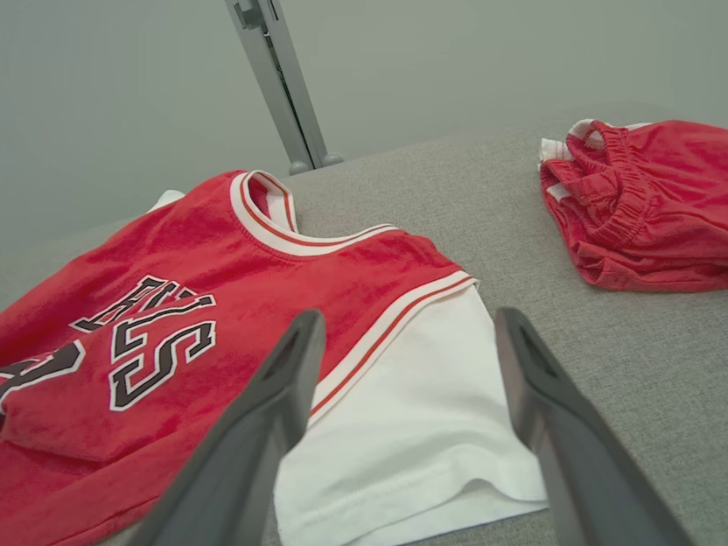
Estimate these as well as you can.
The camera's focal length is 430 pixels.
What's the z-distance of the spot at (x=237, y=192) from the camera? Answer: around 34.5 centimeters
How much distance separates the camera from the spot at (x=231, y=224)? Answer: around 34.1 centimeters
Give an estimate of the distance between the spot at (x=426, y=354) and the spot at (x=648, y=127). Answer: around 24.6 centimeters
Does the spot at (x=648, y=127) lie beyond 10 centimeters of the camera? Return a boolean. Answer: true
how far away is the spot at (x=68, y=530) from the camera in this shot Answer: around 21.4 centimeters
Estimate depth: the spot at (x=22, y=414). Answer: around 24.7 centimeters
